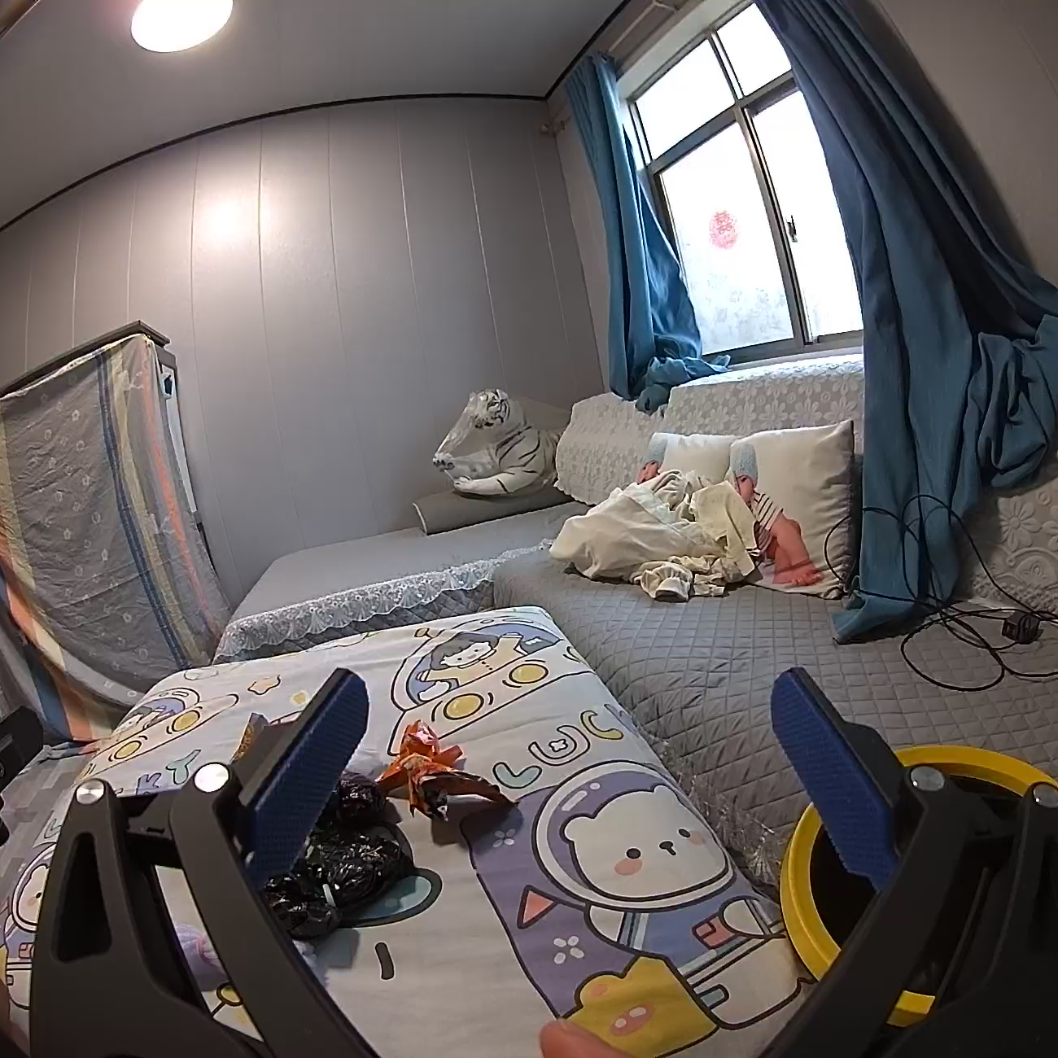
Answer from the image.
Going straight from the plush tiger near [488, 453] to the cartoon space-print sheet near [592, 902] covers 2.21 m.
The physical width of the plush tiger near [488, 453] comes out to 0.54 m.
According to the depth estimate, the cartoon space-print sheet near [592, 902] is 0.25 m from the camera.
